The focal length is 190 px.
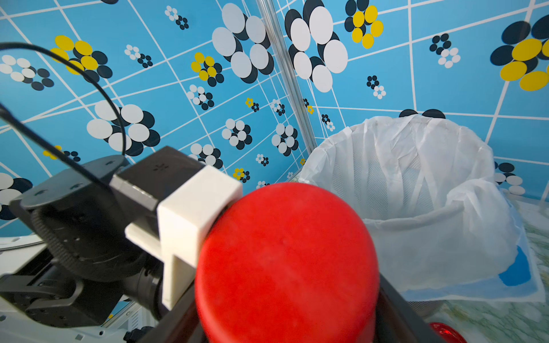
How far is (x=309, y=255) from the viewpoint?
0.066 metres

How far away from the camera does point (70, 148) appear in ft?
1.501

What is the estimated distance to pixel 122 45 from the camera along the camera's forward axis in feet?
1.557

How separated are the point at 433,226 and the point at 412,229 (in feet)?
0.062

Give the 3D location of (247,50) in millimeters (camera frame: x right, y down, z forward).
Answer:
(-131, -381, 662)

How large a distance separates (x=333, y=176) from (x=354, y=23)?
1.338ft

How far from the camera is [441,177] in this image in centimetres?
30.3

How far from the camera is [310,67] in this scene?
0.690 meters

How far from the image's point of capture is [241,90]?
0.679m

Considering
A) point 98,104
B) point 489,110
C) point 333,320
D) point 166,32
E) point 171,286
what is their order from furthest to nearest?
1. point 166,32
2. point 98,104
3. point 489,110
4. point 171,286
5. point 333,320

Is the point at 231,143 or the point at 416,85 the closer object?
the point at 416,85

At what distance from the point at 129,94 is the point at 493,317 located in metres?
0.870

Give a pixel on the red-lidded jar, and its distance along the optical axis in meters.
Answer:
(285, 260), 0.065 meters

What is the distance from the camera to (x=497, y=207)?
179mm

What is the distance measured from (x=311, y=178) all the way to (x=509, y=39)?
0.430m

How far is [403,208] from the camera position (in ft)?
1.359

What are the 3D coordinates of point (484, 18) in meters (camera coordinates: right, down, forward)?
(0.365, -0.256, 0.349)

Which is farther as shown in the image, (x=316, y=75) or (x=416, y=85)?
(x=316, y=75)
